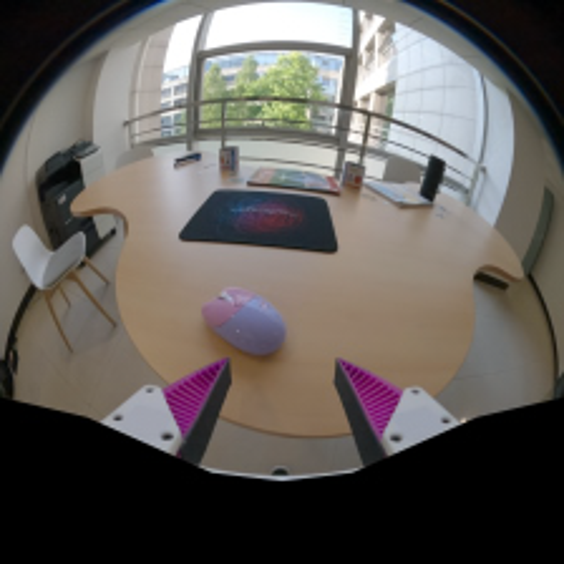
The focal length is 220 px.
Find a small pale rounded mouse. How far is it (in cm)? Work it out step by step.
Pixel: (245, 321)
Opposite edges: (227, 340), (265, 302)
Span in the image = √((265 − 227)² + (340 − 302)²) = 54 px
Real span ≈ 5.6 cm
Depth = focal length × real span ÷ span in the image = 220 × 5.6 ÷ 54 = 22.8 cm
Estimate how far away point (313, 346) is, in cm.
24.1
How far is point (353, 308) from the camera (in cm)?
28.7
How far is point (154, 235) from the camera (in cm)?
38.1
